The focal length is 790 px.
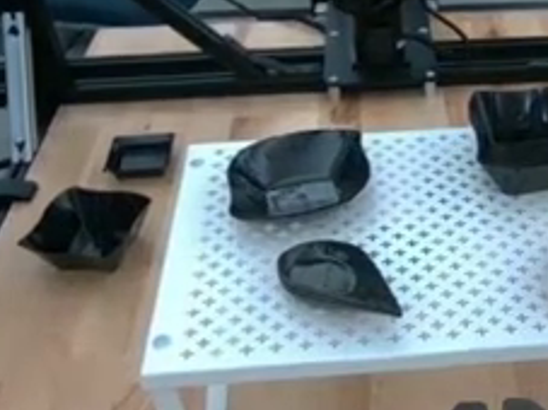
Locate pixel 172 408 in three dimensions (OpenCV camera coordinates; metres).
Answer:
(-0.055, 0.113, 0.439)

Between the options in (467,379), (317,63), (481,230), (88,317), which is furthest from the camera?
(317,63)

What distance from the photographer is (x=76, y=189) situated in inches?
28.96

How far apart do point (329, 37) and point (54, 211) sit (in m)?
0.37

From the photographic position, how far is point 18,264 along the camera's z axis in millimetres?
725

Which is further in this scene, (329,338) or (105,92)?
(105,92)

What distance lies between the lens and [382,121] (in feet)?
2.73

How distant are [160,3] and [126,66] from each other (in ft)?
0.39

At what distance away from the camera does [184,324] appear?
0.45m

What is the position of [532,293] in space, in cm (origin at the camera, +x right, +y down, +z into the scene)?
(14.8, 5.0, 42.9)

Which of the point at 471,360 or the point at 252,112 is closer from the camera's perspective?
the point at 471,360

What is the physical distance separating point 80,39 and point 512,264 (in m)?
0.77

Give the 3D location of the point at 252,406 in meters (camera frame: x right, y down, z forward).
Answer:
(-0.015, 0.145, 0.562)

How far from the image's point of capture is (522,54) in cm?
89.0

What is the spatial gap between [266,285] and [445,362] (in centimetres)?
11.5

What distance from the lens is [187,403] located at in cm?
57.3

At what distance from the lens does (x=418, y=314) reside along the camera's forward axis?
0.43 meters

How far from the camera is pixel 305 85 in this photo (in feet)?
2.94

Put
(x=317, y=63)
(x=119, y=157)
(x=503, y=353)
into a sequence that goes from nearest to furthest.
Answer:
(x=503, y=353)
(x=119, y=157)
(x=317, y=63)

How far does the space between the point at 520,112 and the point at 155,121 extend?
461 mm

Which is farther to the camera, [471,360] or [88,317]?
[88,317]

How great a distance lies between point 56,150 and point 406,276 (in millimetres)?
510

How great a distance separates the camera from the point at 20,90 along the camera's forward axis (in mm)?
866
